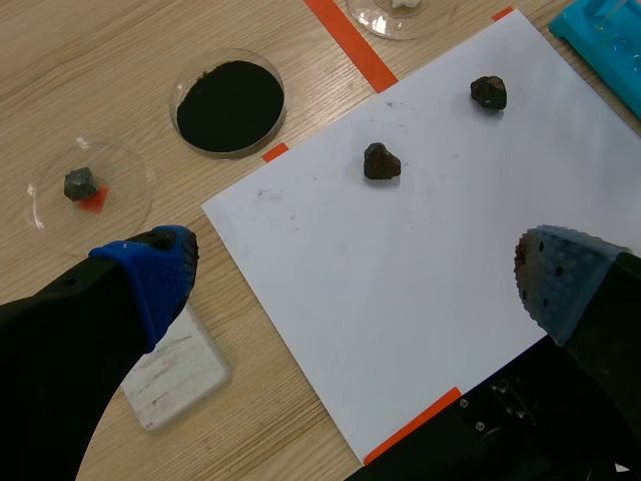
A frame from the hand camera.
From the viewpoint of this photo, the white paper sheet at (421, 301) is 26.7 cm away.
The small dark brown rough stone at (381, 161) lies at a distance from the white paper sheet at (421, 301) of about 10.0 cm.
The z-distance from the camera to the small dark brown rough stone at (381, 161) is 27.3 cm.
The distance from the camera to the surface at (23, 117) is 31.1 cm.
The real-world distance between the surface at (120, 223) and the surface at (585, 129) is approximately 35.3 cm.
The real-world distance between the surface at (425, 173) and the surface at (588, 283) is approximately 21.7 cm.
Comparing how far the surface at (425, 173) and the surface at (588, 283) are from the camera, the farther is the surface at (425, 173).
